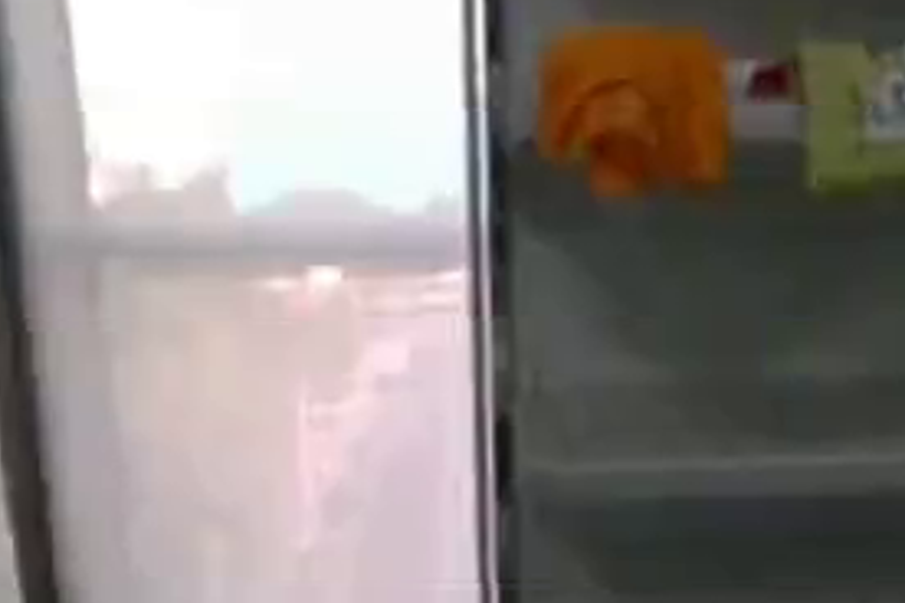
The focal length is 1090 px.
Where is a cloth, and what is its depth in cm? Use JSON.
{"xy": [627, 80], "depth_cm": 102.6}
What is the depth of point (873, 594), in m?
1.60
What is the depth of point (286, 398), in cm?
165.0
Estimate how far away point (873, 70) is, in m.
1.08
